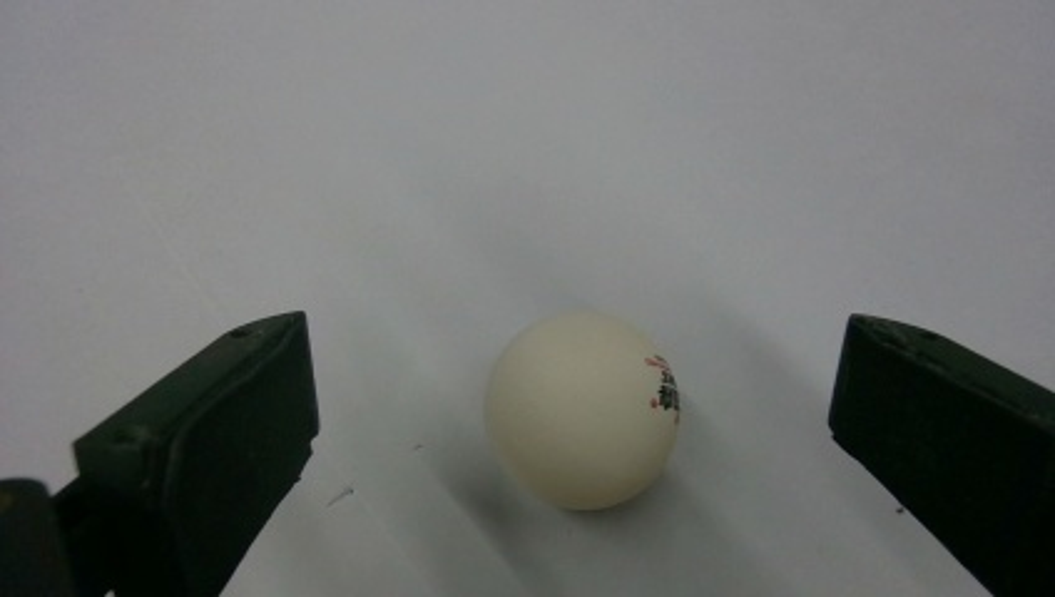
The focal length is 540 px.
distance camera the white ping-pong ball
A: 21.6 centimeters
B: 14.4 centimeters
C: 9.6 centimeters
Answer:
C
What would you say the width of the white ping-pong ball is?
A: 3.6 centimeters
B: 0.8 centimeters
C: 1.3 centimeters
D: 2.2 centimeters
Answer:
A
